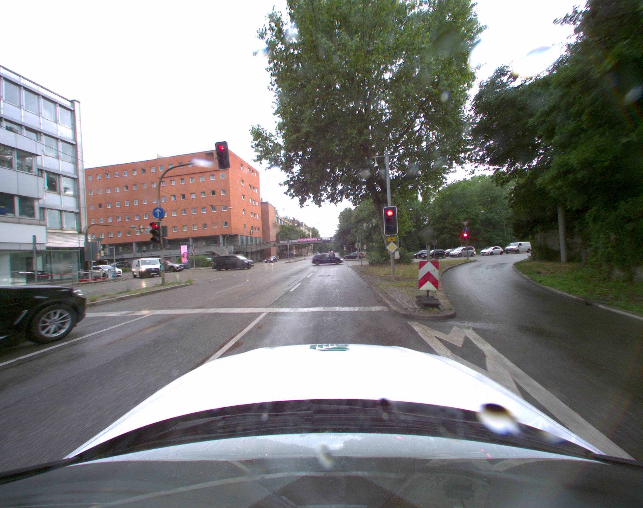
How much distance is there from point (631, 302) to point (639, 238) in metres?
3.76

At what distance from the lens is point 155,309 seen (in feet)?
23.3

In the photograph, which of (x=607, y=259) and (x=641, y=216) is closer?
(x=641, y=216)

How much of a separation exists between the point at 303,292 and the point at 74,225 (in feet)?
98.4

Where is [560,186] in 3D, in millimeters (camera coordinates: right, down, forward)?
(7448, -2088, 7657)

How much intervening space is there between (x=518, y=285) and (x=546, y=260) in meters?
12.7

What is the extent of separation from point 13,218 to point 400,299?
91.0 ft

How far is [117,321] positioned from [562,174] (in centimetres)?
1286

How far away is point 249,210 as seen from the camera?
67937 millimetres

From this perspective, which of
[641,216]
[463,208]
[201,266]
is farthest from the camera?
[463,208]

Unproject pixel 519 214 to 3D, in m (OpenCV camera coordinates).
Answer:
(19.89, -3.84, 24.80)

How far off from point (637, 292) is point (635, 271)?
8.61ft

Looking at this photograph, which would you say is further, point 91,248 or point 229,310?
point 91,248

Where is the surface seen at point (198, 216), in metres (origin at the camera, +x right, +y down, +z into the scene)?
(-31.50, -8.86, 59.55)

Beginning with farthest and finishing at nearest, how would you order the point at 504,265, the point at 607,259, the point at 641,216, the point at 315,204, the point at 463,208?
the point at 463,208
the point at 315,204
the point at 504,265
the point at 607,259
the point at 641,216

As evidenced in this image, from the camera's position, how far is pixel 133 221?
62703 millimetres

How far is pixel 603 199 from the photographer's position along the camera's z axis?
7.47 m

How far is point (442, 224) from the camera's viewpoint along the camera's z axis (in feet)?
187

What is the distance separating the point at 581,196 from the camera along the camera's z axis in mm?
7992

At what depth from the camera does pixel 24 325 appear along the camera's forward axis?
4.15 m

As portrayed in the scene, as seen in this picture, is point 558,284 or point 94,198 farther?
point 94,198

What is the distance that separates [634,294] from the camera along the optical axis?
24.2ft

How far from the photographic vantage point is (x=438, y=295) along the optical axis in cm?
770
